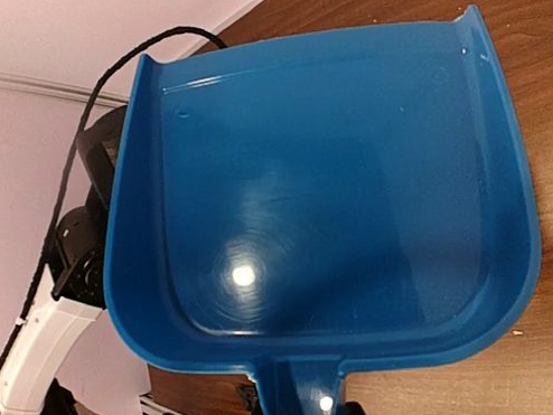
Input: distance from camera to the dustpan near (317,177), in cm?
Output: I'd estimate 11.3 cm.
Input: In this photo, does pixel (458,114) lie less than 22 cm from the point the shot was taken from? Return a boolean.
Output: true
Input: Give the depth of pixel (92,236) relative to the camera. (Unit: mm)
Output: The depth is 293 mm.
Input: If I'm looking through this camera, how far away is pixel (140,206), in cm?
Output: The camera is 11.8 cm from pixel (140,206).
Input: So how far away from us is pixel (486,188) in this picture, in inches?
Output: 3.8 in.
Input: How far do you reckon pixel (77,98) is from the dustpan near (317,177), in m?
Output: Around 0.907 m, point to point.
